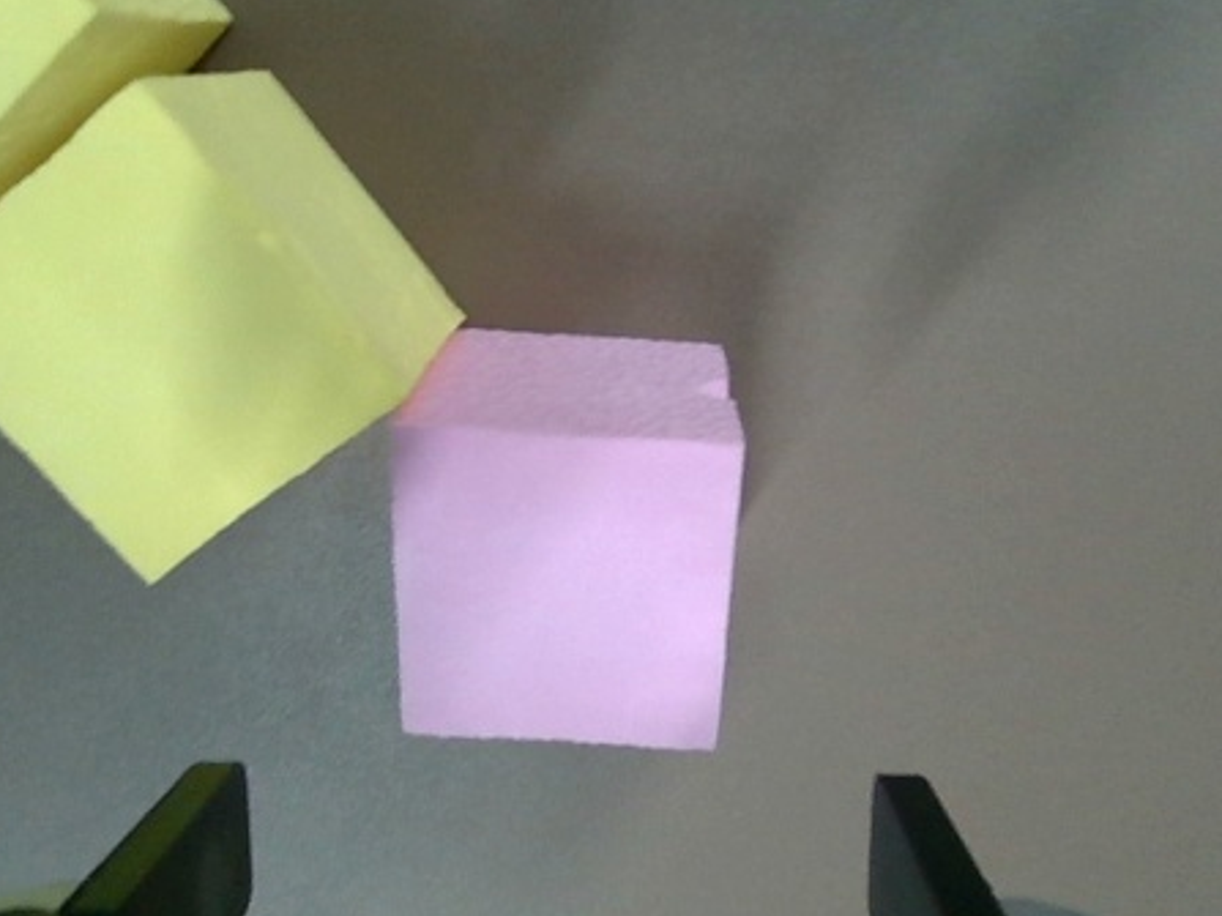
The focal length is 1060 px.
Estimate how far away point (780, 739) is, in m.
0.268
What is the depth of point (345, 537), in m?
0.249
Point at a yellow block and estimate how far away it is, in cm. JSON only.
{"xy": [159, 321], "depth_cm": 17.0}
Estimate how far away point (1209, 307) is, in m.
0.229
